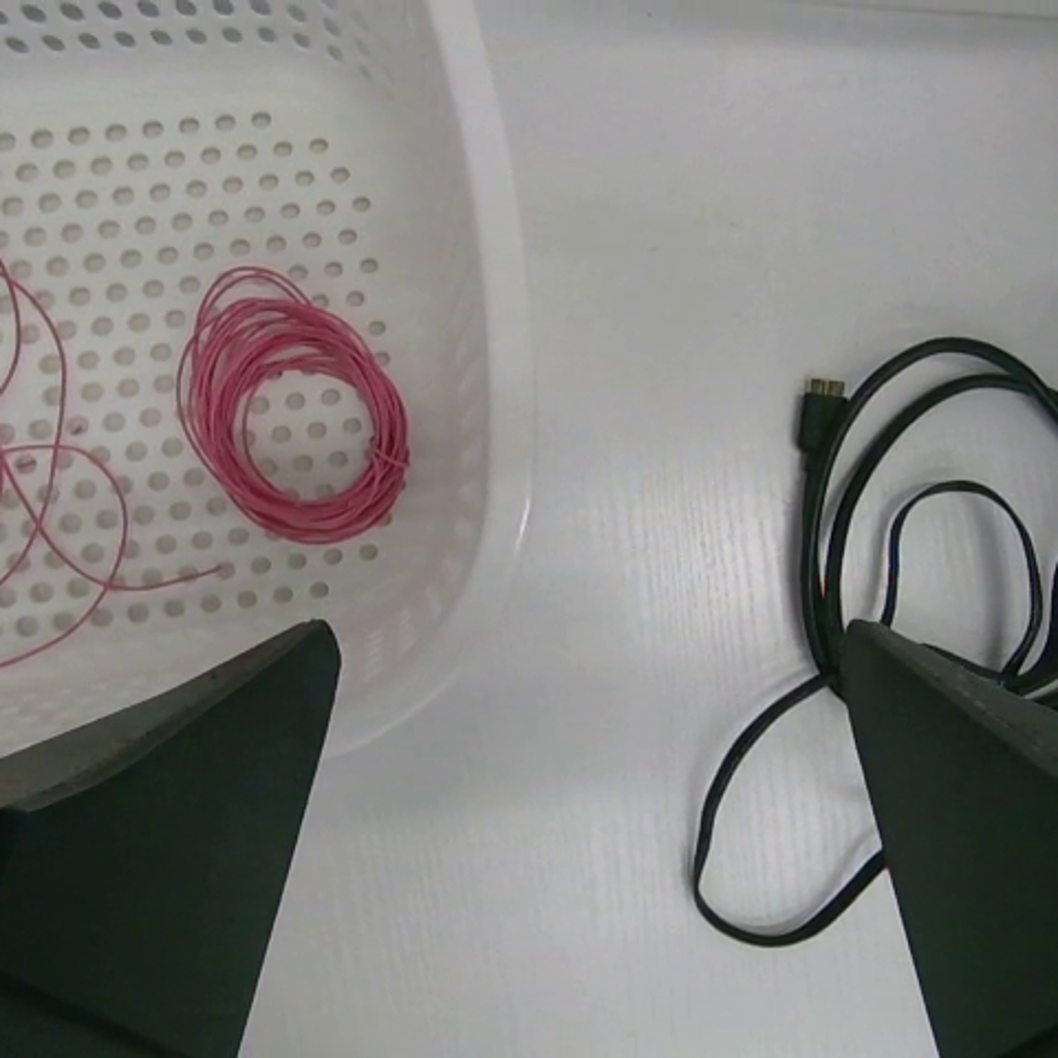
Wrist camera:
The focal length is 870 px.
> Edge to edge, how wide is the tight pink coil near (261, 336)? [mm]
Probably around 62 millimeters.
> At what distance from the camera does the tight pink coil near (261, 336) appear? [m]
Roughly 0.281 meters from the viewpoint.
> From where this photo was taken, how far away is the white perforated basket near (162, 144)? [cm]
It's 28.7 centimeters away.
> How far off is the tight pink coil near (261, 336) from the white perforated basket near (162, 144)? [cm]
~7.5 centimeters
